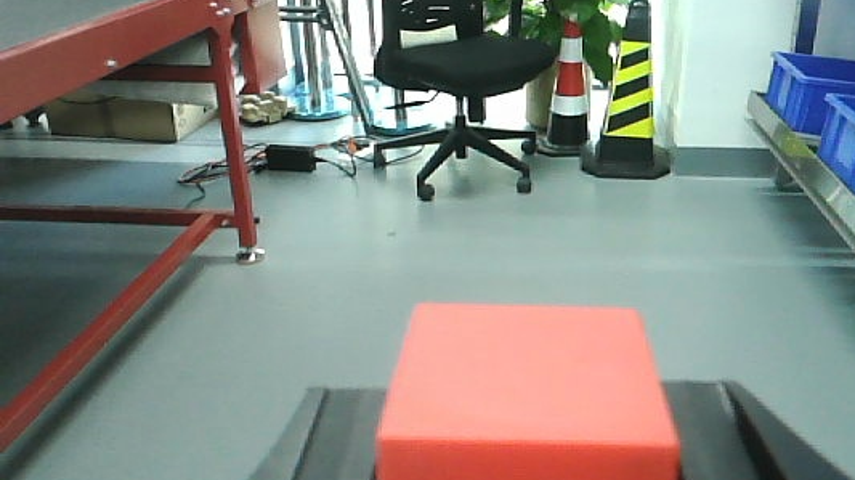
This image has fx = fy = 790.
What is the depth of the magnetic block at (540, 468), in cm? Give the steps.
Physical size ≈ 3.5 cm
Endpoints: (377, 468), (679, 468)
Size in the image = 679 - 377 = 302 px
Distance from the camera = focal length * physical size / size in the image = 790 * 3.5 / 302 = 9.2 cm
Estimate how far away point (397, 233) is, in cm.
250.1
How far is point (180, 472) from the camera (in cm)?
153.5
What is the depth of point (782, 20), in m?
2.654
